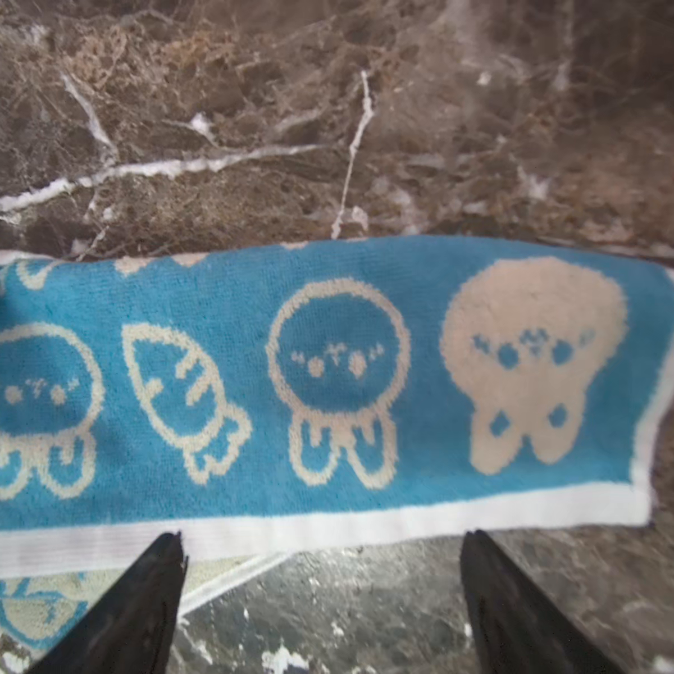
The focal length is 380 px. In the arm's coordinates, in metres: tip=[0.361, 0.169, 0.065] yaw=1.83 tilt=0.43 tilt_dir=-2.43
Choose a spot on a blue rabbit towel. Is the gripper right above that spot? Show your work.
Blue rabbit towel: at (294, 396)
Going straight down, the gripper lands at: (339, 479)
Error right in the picture ≈ -0.018 m
Error up in the picture ≈ 0.026 m
Picture right, in the arm's axes = (cos(yaw), sin(yaw)) = (cos(1.83), sin(1.83)) = (-0.256, 0.967)
Picture up, in the arm's axes = (-sin(yaw), cos(yaw)) = (-0.967, -0.256)
Move = error right * picture right + error up * picture up = -0.018 * (-0.256, 0.967) + 0.026 * (-0.967, -0.256) = (-0.021, -0.024) m
Goal = tip + move = (0.361, 0.169) + (-0.021, -0.024) = (0.340, 0.145) m
Length of the move = sqrt((-0.021)^2 + (-0.024)^2) = 0.032 m
Lined up (within 0.02 m)? 0.032 >= 0.02, so no
